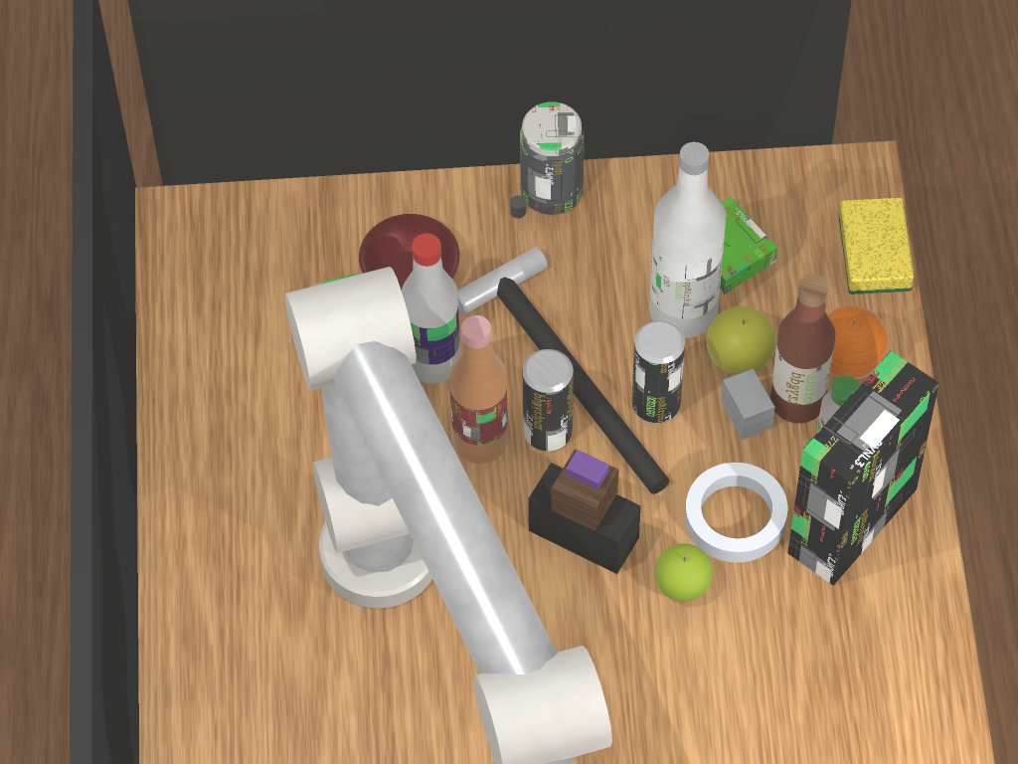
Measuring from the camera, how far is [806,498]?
3.18 meters

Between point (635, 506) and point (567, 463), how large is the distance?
3.60 inches

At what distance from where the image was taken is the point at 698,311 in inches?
133.62

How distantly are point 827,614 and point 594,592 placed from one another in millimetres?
245

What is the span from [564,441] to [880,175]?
1.662 ft

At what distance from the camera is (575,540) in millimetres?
3277

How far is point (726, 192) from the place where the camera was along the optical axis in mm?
3534

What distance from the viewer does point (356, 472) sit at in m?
3.09

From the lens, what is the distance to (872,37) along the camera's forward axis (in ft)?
15.81

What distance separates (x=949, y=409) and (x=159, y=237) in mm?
1427

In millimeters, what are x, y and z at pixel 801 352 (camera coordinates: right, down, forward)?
(306, -31, 3258)

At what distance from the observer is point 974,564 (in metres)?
4.35

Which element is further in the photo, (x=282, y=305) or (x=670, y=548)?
(x=282, y=305)

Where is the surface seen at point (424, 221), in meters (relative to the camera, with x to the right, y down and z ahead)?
(-0.095, -0.179, 3.477)

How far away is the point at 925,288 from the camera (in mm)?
4585

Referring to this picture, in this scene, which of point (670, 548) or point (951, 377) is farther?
point (951, 377)

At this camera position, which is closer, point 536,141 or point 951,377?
point 536,141
